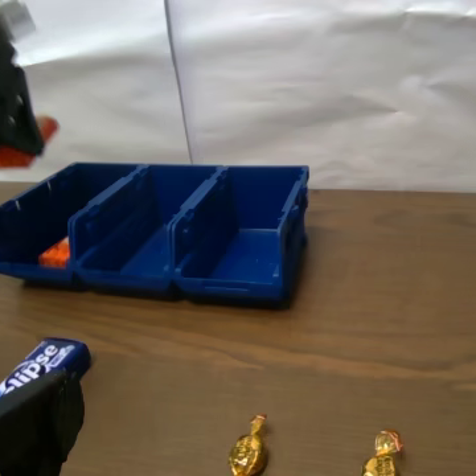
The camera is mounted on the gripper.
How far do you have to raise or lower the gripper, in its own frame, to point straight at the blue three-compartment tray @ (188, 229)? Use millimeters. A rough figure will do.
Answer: Down 102 mm.
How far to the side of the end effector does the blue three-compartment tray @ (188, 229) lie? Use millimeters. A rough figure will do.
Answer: Left 95 mm.
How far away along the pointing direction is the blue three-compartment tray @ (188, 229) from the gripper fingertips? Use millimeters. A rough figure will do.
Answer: 276 mm.
